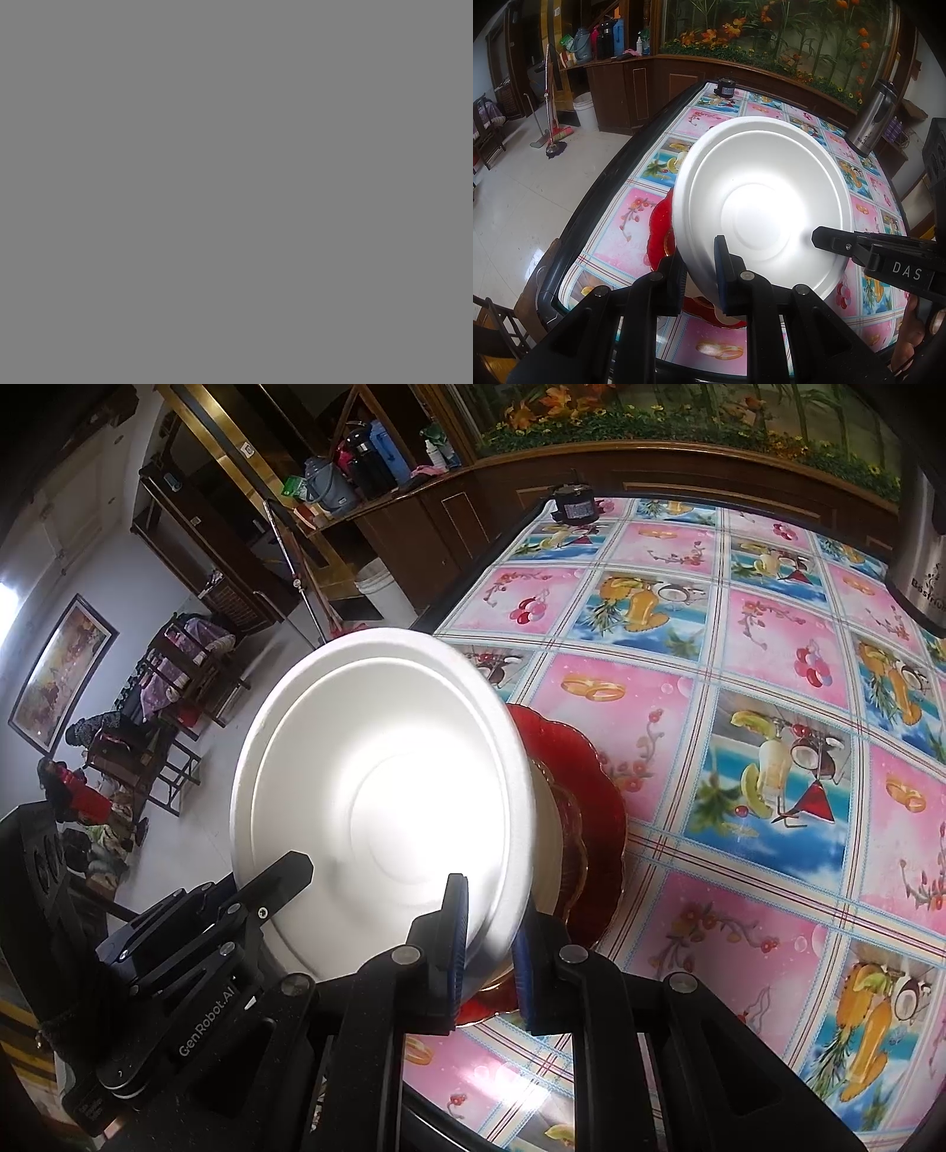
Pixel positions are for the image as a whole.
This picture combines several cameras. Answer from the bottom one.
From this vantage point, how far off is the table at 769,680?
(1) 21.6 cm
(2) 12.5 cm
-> (1)
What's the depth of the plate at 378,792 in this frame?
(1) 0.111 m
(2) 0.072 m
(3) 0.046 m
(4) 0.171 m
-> (4)
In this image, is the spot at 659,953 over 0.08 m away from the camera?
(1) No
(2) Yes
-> (2)
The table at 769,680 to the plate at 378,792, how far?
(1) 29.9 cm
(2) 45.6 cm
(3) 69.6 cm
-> (1)
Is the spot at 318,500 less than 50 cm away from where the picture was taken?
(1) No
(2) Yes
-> (1)
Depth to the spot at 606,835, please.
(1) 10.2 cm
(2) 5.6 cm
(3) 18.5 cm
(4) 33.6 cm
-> (3)
